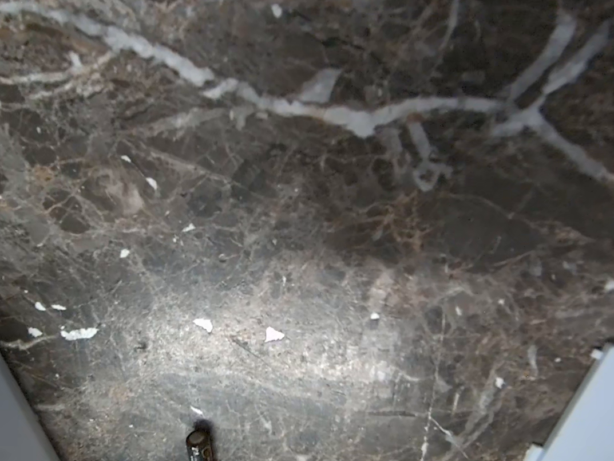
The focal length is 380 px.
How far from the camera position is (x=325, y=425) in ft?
0.51

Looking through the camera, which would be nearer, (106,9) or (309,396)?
(106,9)

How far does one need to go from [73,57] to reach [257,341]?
116 mm

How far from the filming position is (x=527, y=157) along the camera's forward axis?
13.0 centimetres

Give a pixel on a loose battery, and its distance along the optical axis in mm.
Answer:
[199,448], 152 mm

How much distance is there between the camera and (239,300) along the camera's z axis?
0.14 meters

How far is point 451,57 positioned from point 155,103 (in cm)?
9.3

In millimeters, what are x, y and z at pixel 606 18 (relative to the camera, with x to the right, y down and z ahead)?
(78, -51, 121)

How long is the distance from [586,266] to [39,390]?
0.22 meters

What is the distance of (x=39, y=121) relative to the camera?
0.13 metres

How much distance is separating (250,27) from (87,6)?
5.5cm

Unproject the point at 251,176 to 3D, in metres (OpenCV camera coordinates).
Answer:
(-0.020, -0.017, 0.134)

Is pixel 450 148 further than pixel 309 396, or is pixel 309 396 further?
pixel 309 396

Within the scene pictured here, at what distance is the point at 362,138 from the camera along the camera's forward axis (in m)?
0.13

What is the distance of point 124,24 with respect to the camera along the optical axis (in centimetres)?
12.5

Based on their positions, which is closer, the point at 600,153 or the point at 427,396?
the point at 600,153

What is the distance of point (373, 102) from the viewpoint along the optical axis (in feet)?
0.42

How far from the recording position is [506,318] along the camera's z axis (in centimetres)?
14.2
